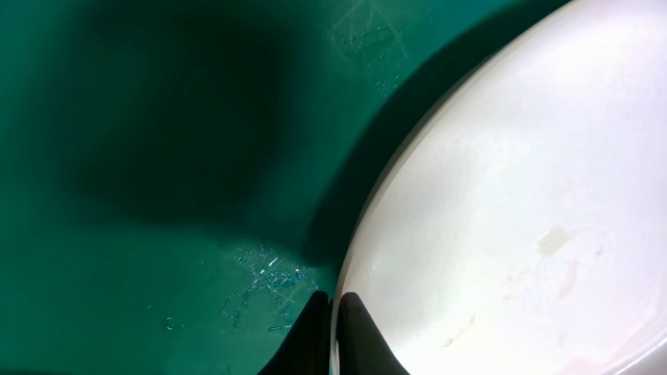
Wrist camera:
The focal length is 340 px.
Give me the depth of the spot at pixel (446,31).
roughly 87 mm
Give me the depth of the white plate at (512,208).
roughly 115 mm
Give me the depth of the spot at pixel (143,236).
roughly 94 mm
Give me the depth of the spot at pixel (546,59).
roughly 99 mm
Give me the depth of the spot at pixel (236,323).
roughly 111 mm
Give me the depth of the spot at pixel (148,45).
roughly 76 mm
